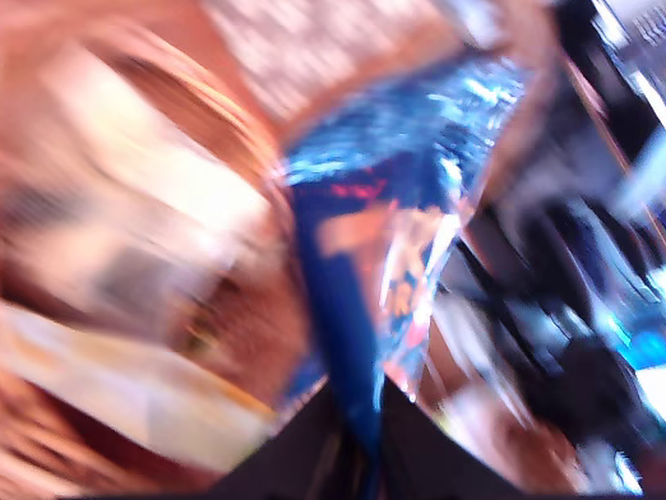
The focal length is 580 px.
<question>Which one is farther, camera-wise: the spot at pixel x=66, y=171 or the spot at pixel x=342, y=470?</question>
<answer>The spot at pixel x=66, y=171.</answer>
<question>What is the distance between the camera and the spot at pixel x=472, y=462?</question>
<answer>About 8.7 centimetres.</answer>
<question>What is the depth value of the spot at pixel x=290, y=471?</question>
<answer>About 8.5 centimetres.</answer>
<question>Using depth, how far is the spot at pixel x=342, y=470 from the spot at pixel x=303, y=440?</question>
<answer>About 1.2 centimetres.</answer>
